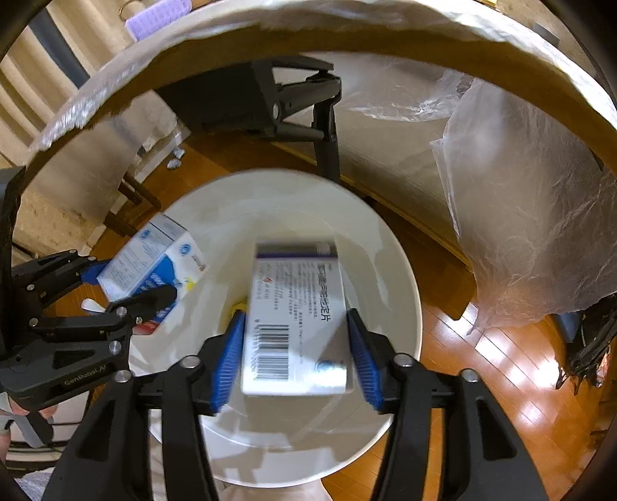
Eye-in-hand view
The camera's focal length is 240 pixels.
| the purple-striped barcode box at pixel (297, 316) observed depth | 0.112 metres. |
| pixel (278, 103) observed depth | 0.139 metres. |
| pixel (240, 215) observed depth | 0.247 metres. |
